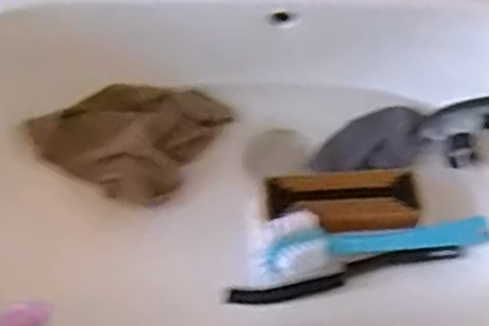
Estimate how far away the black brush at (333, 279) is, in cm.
65.9
